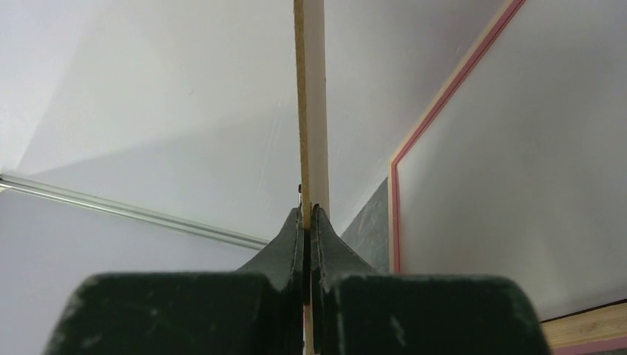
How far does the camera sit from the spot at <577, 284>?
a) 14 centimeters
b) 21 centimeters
b)
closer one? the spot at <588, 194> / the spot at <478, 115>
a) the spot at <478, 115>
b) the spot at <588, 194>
b)
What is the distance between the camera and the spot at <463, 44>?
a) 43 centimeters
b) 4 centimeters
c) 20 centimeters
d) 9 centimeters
a)
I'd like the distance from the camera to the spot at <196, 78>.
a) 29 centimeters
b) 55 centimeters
b)
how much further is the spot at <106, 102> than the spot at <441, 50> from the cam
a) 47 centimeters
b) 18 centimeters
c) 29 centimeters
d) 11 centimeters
b)
